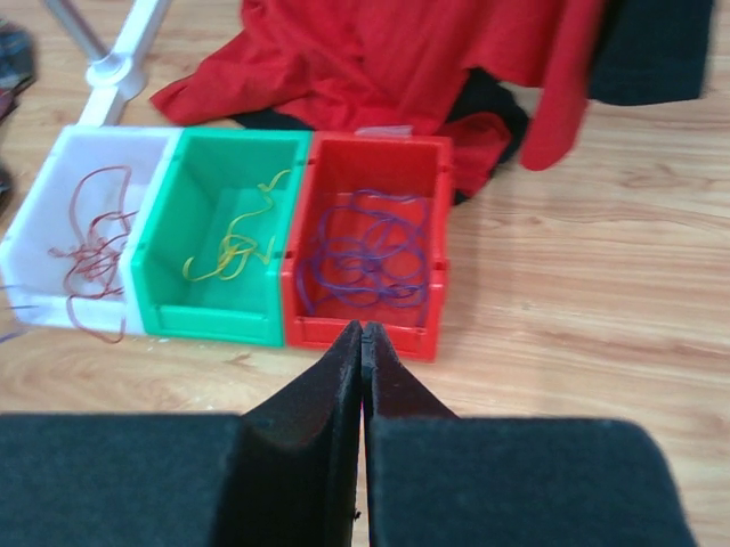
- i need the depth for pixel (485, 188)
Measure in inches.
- 18.6 inches.
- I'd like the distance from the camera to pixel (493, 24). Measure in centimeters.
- 32.8 centimeters.
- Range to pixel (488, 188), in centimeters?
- 47.1 centimeters.
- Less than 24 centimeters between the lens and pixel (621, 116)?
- No.
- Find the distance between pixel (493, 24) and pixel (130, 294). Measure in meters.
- 0.339 meters.
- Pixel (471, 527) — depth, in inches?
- 1.2 inches.
